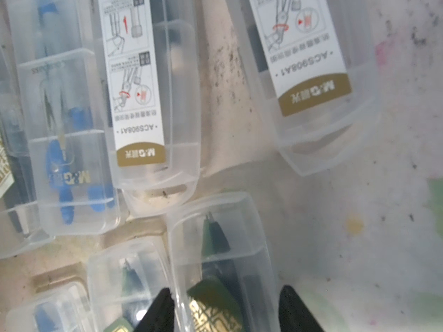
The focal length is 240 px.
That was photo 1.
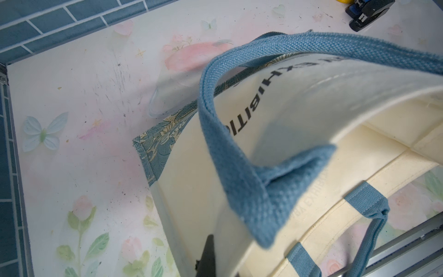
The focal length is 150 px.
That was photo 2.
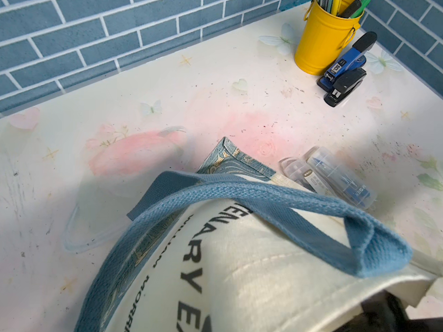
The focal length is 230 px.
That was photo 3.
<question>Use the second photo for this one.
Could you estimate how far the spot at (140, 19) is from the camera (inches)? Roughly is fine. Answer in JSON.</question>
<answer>{"value_in": 17}</answer>
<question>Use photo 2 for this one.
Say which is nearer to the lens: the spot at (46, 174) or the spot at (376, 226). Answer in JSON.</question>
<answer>{"value": "spot at (376, 226)"}</answer>
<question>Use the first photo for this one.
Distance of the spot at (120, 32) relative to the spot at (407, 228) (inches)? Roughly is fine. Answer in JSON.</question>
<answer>{"value_in": 6}</answer>
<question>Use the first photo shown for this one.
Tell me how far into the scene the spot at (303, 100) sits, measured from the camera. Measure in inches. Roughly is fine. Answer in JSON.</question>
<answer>{"value_in": 3}</answer>
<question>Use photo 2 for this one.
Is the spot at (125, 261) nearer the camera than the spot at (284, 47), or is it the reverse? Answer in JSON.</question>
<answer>{"value": "spot at (284, 47)"}</answer>
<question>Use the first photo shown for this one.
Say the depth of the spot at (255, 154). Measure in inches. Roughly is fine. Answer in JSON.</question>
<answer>{"value_in": 4}</answer>
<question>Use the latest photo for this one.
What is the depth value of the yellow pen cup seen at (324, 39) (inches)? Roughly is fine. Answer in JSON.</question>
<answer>{"value_in": 19}</answer>
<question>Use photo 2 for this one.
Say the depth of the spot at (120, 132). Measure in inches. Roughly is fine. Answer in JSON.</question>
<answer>{"value_in": 14}</answer>
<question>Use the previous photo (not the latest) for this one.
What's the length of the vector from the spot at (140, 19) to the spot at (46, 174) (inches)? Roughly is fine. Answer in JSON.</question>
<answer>{"value_in": 17}</answer>
